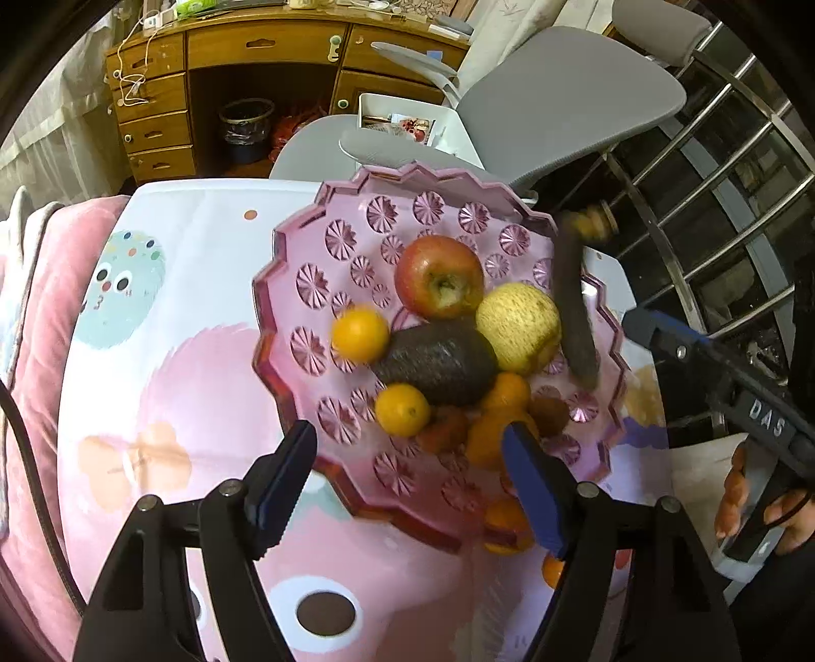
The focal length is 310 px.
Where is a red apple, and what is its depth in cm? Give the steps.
Position in the image: (439, 276)
Edges: (395, 278), (483, 276)
Apparent span = √((483 - 395)² + (278 - 276)²) = 88 px
True span ≈ 6.2 cm
Depth = focal length · true span / apparent span = 310 · 6.2 / 88 = 21.8 cm
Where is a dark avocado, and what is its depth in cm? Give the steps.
Position in the image: (445, 359)
Edges: (372, 370), (496, 359)
Apparent span = √((496 - 372)² + (370 - 359)²) = 124 px
True span ≈ 8.1 cm
Depth = focal length · true span / apparent span = 310 · 8.1 / 124 = 20.2 cm
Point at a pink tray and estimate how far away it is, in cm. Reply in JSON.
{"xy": [337, 251], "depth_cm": 20.7}
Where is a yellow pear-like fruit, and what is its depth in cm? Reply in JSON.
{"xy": [519, 320], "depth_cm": 19.5}
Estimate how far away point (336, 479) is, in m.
0.130
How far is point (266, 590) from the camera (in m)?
0.146
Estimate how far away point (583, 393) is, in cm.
22.4
